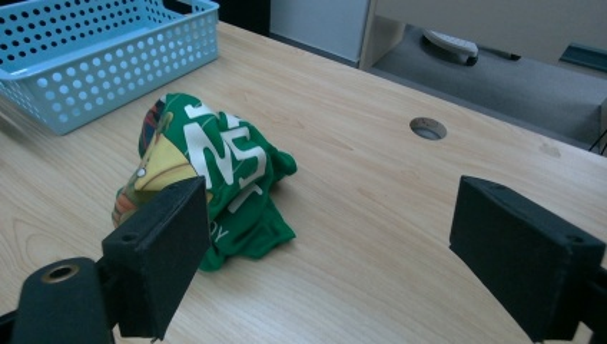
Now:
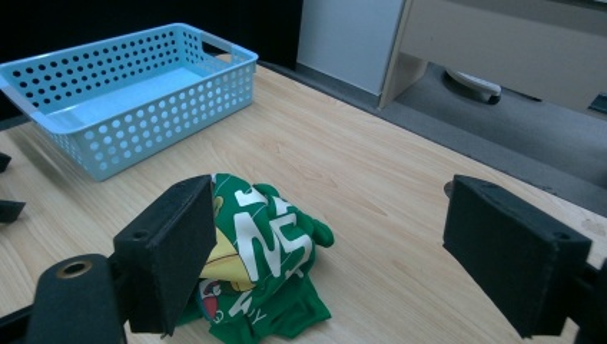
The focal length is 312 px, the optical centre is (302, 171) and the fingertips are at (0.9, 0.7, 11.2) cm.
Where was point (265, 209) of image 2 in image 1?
[215, 121]
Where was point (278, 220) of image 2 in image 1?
[230, 132]
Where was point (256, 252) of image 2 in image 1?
[208, 162]
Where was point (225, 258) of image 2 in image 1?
[177, 168]
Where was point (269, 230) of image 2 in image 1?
[219, 138]
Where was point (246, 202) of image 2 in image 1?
[195, 114]
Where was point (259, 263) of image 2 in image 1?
[212, 171]
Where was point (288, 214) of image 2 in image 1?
[240, 127]
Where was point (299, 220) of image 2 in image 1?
[253, 135]
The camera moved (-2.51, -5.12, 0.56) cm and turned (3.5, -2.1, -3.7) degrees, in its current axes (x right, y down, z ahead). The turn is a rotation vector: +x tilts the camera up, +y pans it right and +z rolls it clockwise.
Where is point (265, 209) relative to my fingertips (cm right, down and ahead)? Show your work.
In image 1: (215, 121)
Lens distortion: small
Without the rotation = (215, 121) rotated by (-3.5, 2.1, 3.7) degrees = (231, 136)
Parallax in y = 136 − 209 = -73 px
Pixels from centre = 136 − 171 = -35 px
Depth = (focal length × move down − pixels from centre × move ahead) / parallax = (312 × (-5.12) − (-35) × 0.56) / (-73) = (-1597.44 − (-19.6)) / (-73) = -1577.84 / (-73) = 21.6 cm
Right of the camera = (x − centre x) × depth / focal length = (265 − 302) × 21.6 / 312 = -2.6 cm
Down from the camera = (y − centre y) × depth / focal length = (209 − 171) × 21.6 / 312 = 2.6 cm
From the fingertips = (right, down, depth) − fingertips = (-2.6, 2.6, 21.6) − (0.9, 0.7, 11.2) = (-3.5, 1.9, 10.4) cm
Between the fingers? no
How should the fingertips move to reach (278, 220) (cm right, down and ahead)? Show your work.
In image 1: (230, 132)
Lens distortion: small
Without the rotation = (230, 132) rotated by (-3.5, 2.1, 3.7) degrees = (244, 147)
Parallax in y = 147 − 220 = -73 px
Pixels from centre = 147 − 171 = -24 px
Depth = (focal length × move down − pixels from centre × move ahead) / parallax = (312 × (-5.12) − (-24) × 0.56) / (-73) = (-1597.44 − (-13.44)) / (-73) = -1584 / (-73) = 21.7 cm
Right of the camera = (x − centre x) × depth / focal length = (278 − 302) × 21.7 / 312 = -1.7 cm
Down from the camera = (y − centre y) × depth / focal length = (220 − 171) × 21.7 / 312 = 3.4 cm
From the fingertips = (right, down, depth) − fingertips = (-1.7, 3.4, 21.7) − (0.9, 0.7, 11.2) = (-2.6, 2.7, 10.5) cm
Between the fingers? no
